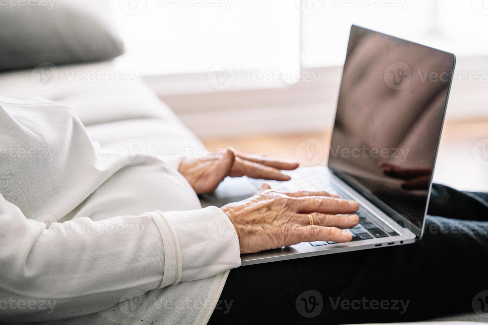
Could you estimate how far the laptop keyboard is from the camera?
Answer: 37.0 inches
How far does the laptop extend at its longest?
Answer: 11.9 inches
